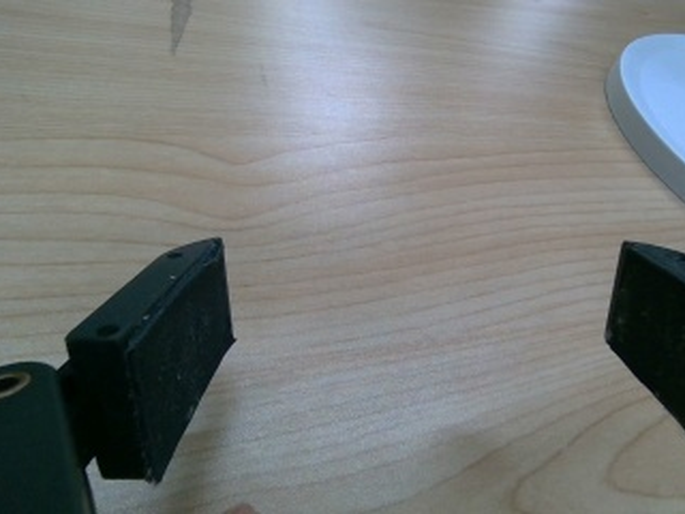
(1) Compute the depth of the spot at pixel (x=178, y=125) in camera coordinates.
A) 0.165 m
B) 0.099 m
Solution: A) 0.165 m
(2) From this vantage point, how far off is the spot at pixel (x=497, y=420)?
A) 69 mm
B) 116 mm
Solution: B) 116 mm
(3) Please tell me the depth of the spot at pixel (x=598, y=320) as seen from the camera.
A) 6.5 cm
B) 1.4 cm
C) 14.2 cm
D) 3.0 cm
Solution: C) 14.2 cm
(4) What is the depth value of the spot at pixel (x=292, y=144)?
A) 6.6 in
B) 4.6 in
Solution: A) 6.6 in
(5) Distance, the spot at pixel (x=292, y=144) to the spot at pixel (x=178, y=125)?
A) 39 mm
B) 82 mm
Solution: A) 39 mm
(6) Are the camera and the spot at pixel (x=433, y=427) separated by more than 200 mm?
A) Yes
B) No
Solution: B) No
